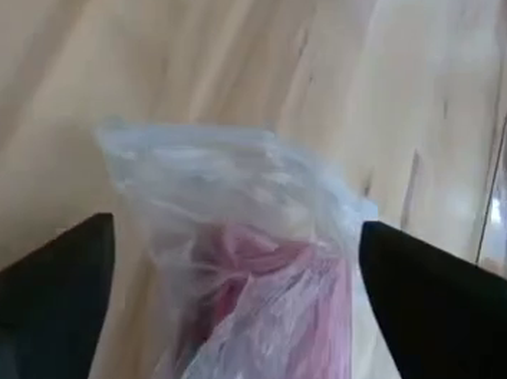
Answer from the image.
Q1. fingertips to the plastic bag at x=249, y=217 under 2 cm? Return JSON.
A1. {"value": false}

